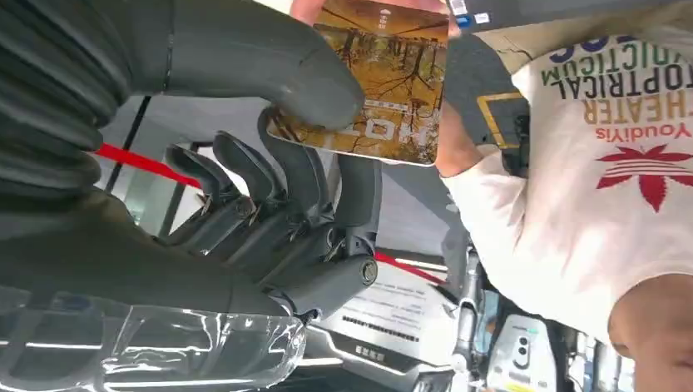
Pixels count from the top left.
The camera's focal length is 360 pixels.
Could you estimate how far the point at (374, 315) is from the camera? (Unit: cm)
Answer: 516.4
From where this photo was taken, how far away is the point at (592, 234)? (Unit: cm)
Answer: 52.1
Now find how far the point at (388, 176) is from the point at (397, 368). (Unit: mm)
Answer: 3181
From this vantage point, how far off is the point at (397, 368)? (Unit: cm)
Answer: 487.2
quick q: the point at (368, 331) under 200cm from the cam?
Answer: no
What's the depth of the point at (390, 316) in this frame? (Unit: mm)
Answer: 5117
